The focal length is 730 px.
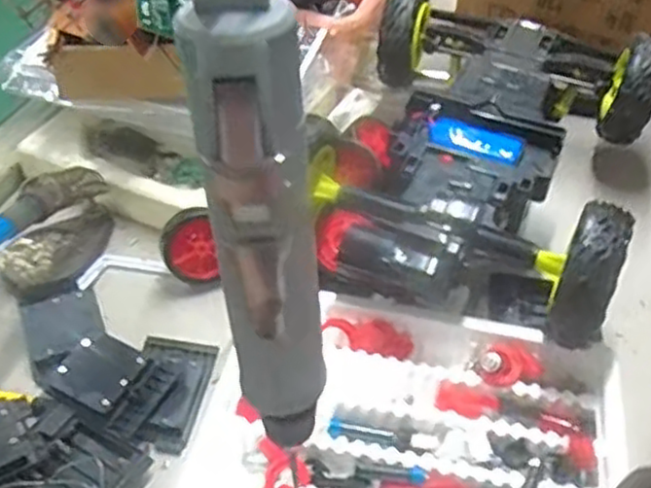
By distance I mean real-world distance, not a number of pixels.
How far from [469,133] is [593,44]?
0.768 ft

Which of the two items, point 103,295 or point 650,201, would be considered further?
point 650,201

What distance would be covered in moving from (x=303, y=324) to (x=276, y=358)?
0.053 ft

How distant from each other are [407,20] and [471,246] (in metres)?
0.265

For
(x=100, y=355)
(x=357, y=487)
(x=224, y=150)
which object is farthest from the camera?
(x=100, y=355)

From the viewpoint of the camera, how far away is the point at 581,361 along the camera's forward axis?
49.4cm

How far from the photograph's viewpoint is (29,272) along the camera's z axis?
583 millimetres

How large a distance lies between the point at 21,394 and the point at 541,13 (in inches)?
23.28

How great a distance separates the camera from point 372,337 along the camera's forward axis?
50.6cm

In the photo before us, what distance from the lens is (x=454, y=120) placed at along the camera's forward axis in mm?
593

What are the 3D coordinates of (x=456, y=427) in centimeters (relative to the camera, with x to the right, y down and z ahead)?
(8.3, 11.6, 46.4)

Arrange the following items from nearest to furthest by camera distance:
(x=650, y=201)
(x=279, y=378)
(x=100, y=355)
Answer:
(x=279, y=378), (x=100, y=355), (x=650, y=201)

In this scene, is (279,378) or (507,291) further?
(507,291)

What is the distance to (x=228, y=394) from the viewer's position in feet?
1.546

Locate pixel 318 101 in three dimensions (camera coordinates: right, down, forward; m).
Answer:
(-0.006, -0.132, 0.673)

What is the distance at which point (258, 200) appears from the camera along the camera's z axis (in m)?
0.203

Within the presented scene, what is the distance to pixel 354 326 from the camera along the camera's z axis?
0.512m

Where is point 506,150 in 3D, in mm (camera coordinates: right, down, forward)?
(144, -75, 577)

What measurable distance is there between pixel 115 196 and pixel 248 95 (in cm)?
45.5

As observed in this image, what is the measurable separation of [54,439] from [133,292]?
5.17 inches

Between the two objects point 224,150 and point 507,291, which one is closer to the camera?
point 224,150

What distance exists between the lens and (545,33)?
67.5 centimetres

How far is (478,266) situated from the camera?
58.1 centimetres
